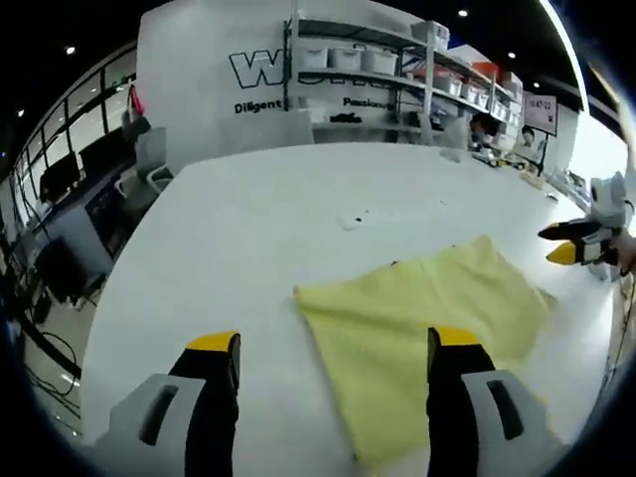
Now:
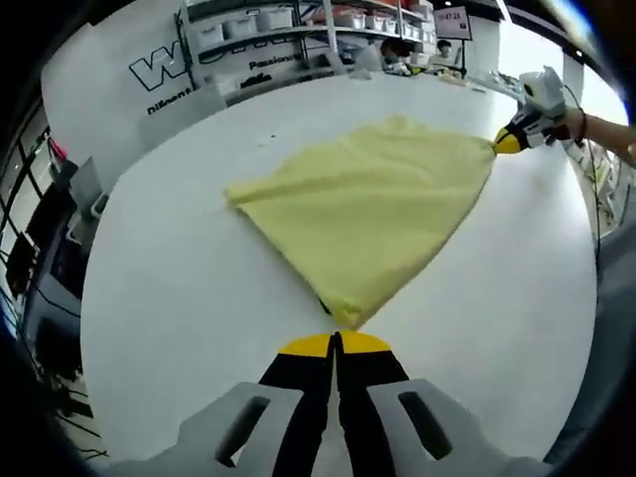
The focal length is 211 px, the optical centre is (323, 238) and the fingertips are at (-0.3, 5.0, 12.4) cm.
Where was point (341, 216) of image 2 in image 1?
[403, 379]
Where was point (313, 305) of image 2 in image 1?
[346, 450]
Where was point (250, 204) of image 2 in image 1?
[318, 319]
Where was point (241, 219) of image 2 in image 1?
[304, 327]
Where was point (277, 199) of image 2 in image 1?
[348, 325]
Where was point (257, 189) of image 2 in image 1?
[331, 306]
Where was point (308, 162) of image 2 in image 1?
[392, 286]
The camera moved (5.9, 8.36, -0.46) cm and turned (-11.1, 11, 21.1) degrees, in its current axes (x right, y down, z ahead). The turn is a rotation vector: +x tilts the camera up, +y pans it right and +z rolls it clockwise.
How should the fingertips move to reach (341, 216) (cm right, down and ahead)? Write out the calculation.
Same point in image 1: (403, 379)
Lens distortion: too large to triangulate
Estimated depth ≈ 18.8 cm
Right of the camera = (x - centre x) × depth / focal length = (341 - 323) × 18.8 / 211 = 1.6 cm
Down from the camera = (y - centre y) × depth / focal length = (216 - 238) × 18.8 / 211 = -2.0 cm
From the fingertips = (right, down, depth) - fingertips = (1.6, -2.0, 18.8) - (-0.3, 5.0, 12.4) = (1.9, -7.0, 6.4) cm
Between the fingers? no
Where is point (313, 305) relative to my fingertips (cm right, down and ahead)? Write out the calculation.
Same point in image 1: (346, 450)
Lens distortion: too large to triangulate
Estimated depth ≈ 15.0 cm
Right of the camera = (x - centre x) × depth / focal length = (313 - 323) × 15.0 / 211 = -0.7 cm
Down from the camera = (y - centre y) × depth / focal length = (305 - 238) × 15.0 / 211 = 4.8 cm
From the fingertips = (right, down, depth) - fingertips = (-0.7, 4.8, 15.0) - (-0.3, 5.0, 12.4) = (-0.4, -0.2, 2.6) cm
Between the fingers? no
